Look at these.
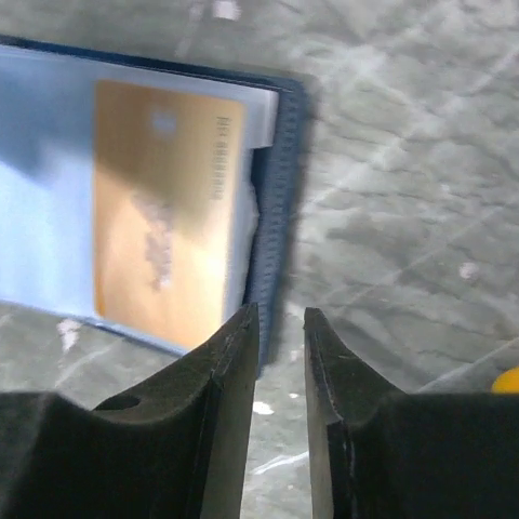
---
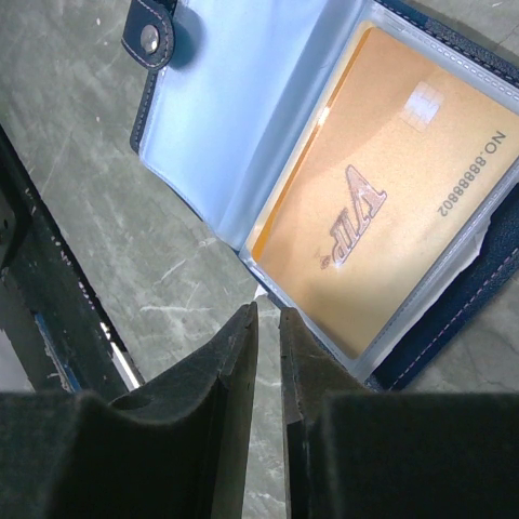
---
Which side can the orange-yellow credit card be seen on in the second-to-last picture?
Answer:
Left
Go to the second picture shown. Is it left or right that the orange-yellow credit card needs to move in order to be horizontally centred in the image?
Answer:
Left
